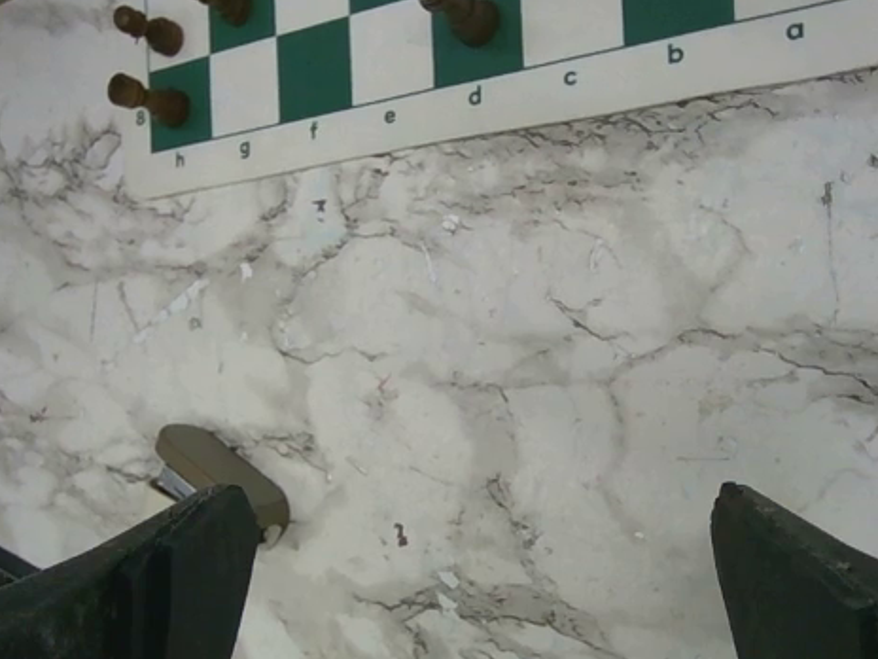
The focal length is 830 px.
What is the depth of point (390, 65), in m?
0.32
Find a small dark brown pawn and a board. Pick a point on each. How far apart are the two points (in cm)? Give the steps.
Small dark brown pawn: pixel (165, 103), depth ≈ 35.4 cm
Board: pixel (651, 21), depth ≈ 27.4 cm
Offset in the image plane ≈ 19.6 cm
Depth offset = 35.4 - 27.4 = 8.0 cm
Straight-line distance = sqrt(offset in the image plane^2 + depth offset^2) = sqrt(19.6^2 + 8.0^2) = 21.2 cm
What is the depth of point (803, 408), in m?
0.26
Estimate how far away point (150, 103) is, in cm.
34.8
